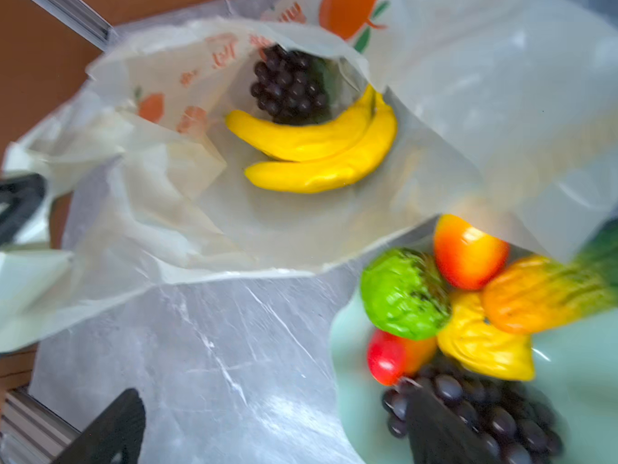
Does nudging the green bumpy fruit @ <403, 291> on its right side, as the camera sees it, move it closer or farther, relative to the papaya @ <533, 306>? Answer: Farther
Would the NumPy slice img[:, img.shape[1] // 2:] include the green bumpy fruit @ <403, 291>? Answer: Yes
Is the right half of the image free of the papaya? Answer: No
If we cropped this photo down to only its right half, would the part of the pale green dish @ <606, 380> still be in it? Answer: Yes
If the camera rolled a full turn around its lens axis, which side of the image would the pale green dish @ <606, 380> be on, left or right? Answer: Right
